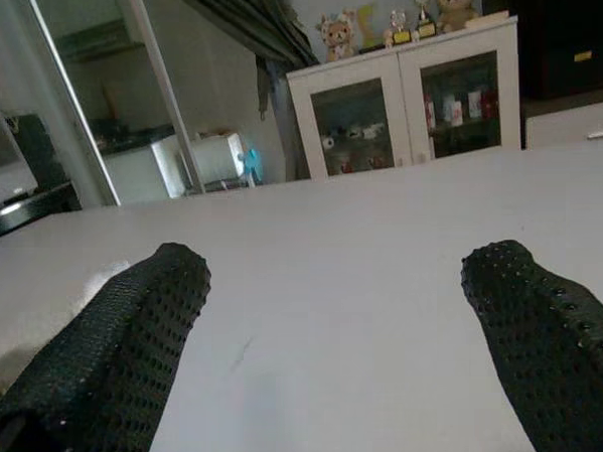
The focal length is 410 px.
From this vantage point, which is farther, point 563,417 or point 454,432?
point 454,432

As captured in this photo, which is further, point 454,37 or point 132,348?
point 454,37

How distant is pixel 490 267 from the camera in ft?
0.305

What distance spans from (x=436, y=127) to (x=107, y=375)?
50.08 inches

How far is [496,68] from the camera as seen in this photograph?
3.588 ft

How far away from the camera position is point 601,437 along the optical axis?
0.199ft

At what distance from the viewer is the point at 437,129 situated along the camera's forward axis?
1214 mm

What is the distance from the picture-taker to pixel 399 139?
47.71 inches

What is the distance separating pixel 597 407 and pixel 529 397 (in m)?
0.019

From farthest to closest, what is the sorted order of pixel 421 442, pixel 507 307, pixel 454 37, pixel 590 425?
pixel 454 37 → pixel 421 442 → pixel 507 307 → pixel 590 425

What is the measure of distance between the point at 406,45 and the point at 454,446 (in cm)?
112.4

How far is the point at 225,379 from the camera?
10.86 inches

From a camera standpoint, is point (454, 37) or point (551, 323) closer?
point (551, 323)

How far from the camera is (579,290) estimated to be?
0.073 metres

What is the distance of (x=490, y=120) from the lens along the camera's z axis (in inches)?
45.97

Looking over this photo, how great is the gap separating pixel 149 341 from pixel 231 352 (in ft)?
0.795

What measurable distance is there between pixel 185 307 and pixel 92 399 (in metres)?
0.034

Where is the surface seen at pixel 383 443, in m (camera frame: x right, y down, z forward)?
(0.041, 0.108, 0.199)

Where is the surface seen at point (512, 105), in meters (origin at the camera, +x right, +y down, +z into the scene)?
(0.595, -0.339, 1.120)

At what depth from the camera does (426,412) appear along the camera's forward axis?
0.689ft

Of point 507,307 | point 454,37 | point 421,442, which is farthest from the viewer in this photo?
point 454,37

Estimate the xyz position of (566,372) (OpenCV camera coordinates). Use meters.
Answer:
(0.044, 0.025, 0.066)

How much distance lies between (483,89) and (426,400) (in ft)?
3.727
